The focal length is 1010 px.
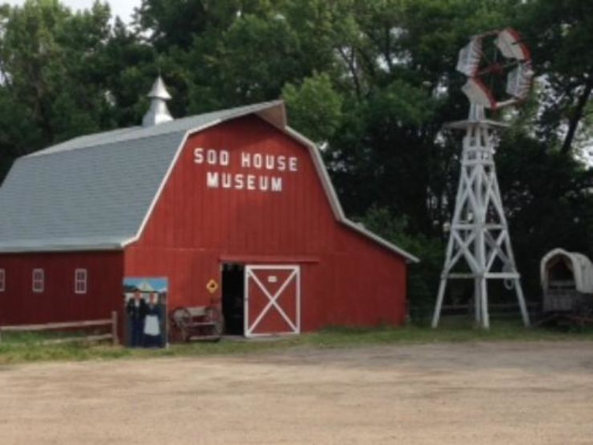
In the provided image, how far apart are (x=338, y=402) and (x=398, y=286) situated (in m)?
16.8

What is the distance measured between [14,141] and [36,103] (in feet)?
9.50

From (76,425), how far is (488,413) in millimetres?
5245

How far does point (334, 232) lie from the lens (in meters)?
29.8

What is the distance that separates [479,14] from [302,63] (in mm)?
7666

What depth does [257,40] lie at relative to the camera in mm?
41906

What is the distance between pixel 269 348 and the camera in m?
24.3

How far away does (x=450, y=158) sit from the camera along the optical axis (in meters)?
44.3

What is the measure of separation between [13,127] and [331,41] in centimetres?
1604

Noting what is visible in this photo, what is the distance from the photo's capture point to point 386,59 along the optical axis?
46.0 meters

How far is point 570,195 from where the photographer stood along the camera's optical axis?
137ft

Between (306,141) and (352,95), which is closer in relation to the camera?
(306,141)

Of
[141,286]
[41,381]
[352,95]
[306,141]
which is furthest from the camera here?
[352,95]

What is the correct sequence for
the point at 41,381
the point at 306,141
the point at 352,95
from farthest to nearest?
1. the point at 352,95
2. the point at 306,141
3. the point at 41,381

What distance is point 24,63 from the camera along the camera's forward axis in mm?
51057

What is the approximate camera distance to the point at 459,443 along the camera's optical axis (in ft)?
35.7

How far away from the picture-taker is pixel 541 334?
29503mm

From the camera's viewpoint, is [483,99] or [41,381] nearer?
[41,381]

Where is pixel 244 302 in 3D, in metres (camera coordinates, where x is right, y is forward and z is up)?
(-1.44, 27.86, -2.21)

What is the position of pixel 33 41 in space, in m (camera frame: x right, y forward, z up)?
(-13.41, 51.59, 9.22)

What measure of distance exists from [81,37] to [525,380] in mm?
37865

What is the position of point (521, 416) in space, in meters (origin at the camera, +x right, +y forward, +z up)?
(2.86, 12.85, -2.46)

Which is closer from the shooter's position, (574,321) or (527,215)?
(574,321)
